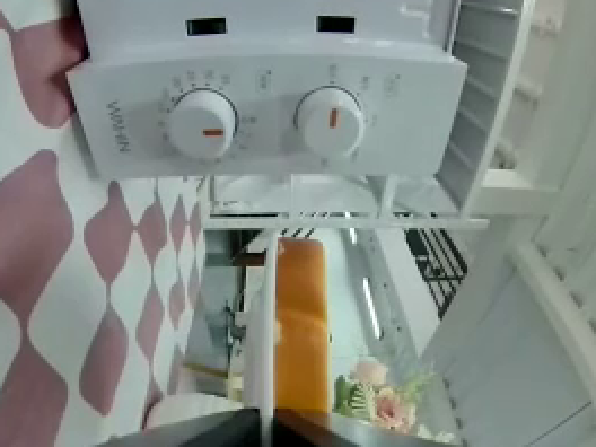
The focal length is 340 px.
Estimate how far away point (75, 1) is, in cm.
18.6
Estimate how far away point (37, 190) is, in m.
0.177
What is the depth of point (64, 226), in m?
0.207
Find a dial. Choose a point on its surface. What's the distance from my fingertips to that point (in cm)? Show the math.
Where the fingertips would meet: pixel (295, 400), depth ≈ 11.0 cm
Dial: pixel (204, 120), depth ≈ 17.9 cm
Ahead = object depth - fingertip depth = 17.9 - 11.0 = 6.9 cm
Right of the fingertips ≈ -4.5 cm
Down from the fingertips ≈ -12.1 cm
Total distance = sqrt(ahead^2 + right^2 + down^2) = sqrt(6.9^2 + (-4.5)^2 + (-12.1)^2) = 14.6 cm
